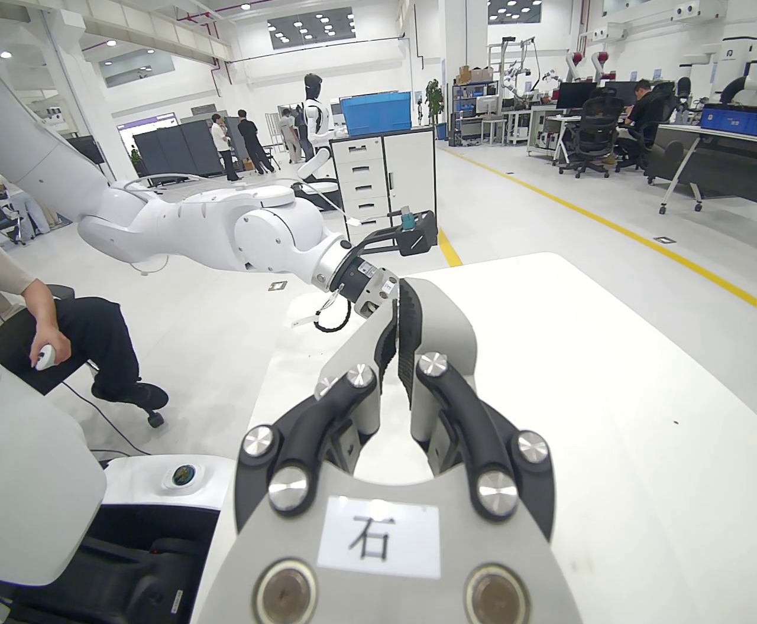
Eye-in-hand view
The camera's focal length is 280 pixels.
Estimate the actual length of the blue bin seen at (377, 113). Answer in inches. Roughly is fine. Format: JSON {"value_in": 19}
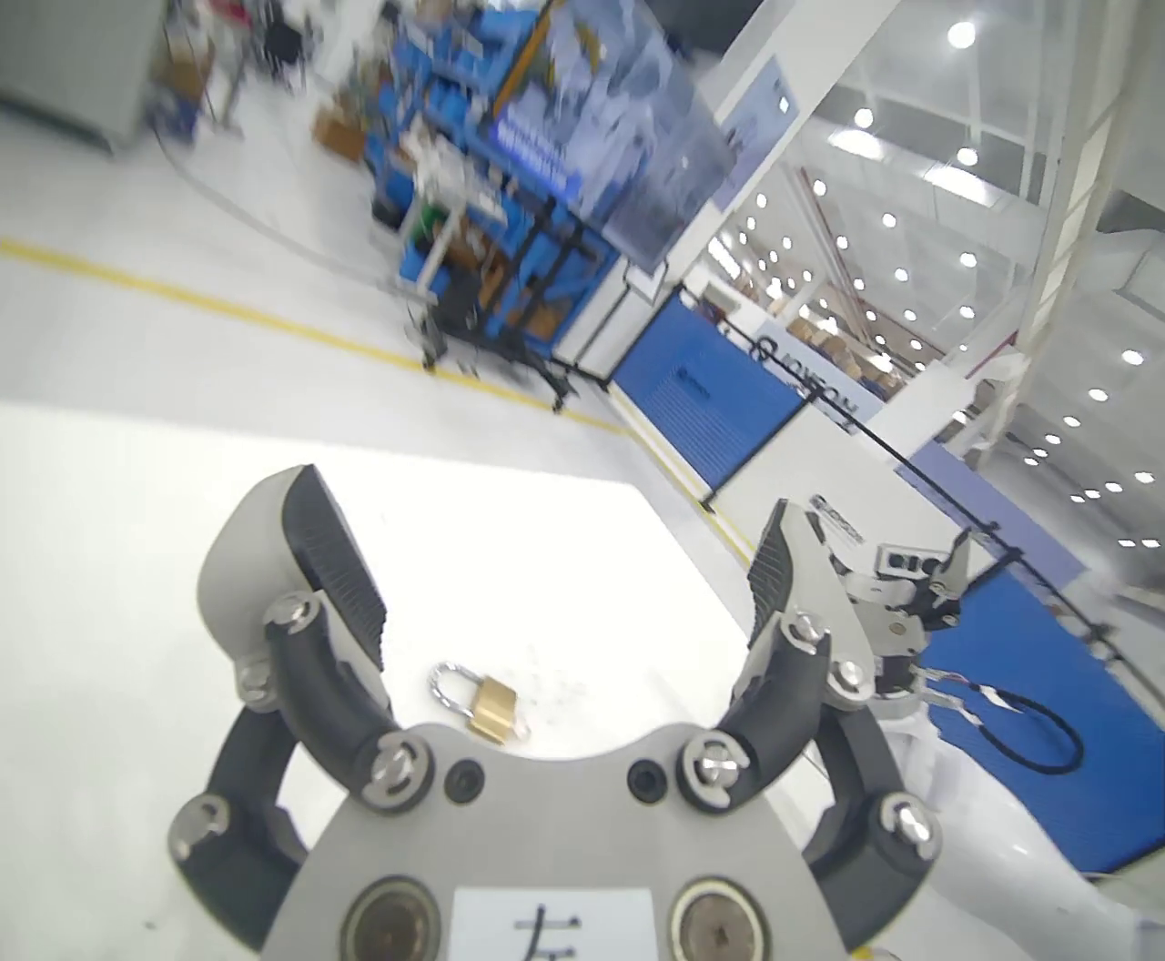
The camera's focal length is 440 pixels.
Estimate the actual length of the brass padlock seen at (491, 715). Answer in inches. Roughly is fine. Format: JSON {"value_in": 3}
